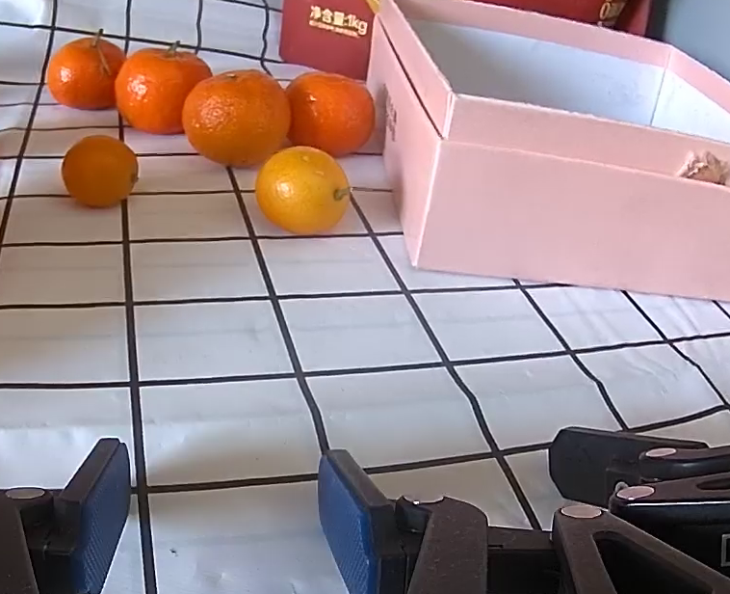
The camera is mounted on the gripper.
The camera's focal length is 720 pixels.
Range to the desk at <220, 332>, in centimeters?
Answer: 22 centimetres.
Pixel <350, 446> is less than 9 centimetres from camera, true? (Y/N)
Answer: N.
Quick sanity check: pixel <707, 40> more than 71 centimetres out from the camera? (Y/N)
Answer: N.
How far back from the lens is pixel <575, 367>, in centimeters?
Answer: 23 centimetres.
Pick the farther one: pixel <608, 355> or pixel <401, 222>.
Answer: Pixel <401, 222>.
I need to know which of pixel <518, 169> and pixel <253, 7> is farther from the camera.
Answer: Pixel <253, 7>.
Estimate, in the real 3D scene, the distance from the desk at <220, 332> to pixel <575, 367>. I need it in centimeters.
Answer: 12 centimetres.
